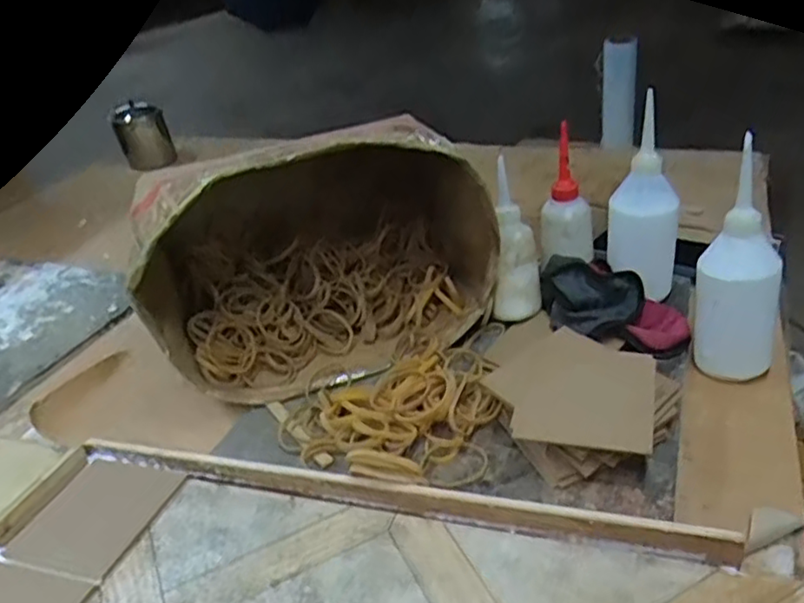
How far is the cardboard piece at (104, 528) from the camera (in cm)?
52.8
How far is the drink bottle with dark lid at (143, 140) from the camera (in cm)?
118.5
